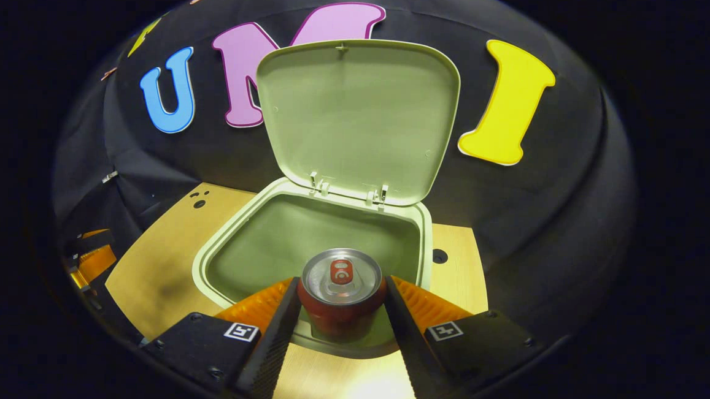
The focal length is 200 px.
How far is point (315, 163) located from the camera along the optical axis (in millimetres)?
226

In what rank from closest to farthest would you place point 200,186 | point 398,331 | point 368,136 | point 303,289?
1. point 398,331
2. point 303,289
3. point 368,136
4. point 200,186

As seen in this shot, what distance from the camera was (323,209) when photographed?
27.0 centimetres

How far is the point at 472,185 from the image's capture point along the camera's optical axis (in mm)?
381

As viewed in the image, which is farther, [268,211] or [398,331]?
[268,211]

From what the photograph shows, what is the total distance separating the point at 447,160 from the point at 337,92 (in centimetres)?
28.0

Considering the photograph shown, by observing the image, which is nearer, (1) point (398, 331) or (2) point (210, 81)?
(1) point (398, 331)

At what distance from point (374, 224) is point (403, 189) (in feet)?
0.247

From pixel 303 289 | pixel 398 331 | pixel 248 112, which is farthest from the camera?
pixel 248 112

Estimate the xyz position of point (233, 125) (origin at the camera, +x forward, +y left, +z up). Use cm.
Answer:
(36.6, 28.0, 19.8)

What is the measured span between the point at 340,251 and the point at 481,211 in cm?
45.9

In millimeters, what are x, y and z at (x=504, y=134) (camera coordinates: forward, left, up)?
(260, -272, 131)

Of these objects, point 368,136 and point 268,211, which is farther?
point 268,211

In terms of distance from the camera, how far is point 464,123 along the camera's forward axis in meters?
0.278

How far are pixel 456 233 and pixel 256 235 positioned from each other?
0.522m

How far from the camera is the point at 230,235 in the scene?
173 millimetres

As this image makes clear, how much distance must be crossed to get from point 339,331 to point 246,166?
52.8 centimetres

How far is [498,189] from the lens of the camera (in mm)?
364

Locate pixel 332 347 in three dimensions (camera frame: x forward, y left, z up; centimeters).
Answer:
(10.0, 1.3, -11.7)

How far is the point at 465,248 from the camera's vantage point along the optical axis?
47.6 centimetres

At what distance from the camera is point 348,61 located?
123mm

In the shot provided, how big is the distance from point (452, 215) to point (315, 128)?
451 millimetres

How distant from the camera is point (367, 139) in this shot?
181 millimetres
